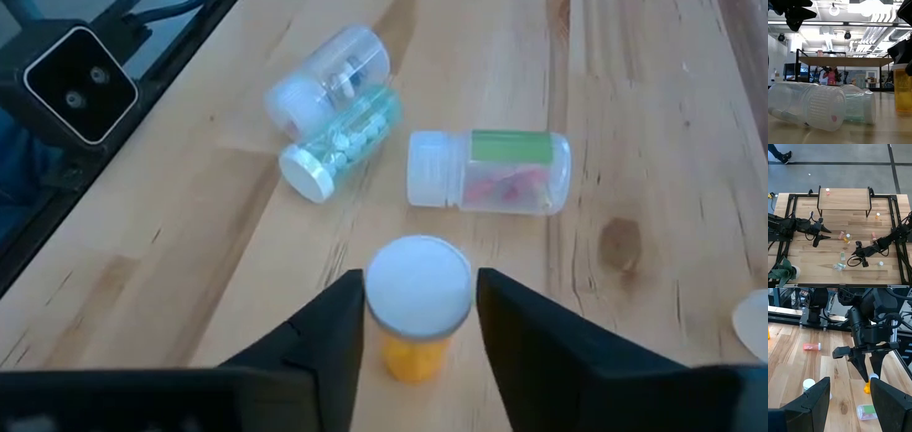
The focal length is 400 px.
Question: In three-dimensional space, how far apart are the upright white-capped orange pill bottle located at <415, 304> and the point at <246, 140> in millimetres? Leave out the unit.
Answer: 154

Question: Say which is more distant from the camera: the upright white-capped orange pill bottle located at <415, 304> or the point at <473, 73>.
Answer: point at <473, 73>

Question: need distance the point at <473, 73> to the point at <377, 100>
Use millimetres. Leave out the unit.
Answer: 68

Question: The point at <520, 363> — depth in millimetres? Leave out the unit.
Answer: 80

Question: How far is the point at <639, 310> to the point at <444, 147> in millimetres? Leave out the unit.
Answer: 94

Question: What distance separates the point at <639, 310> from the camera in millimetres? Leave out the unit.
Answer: 146

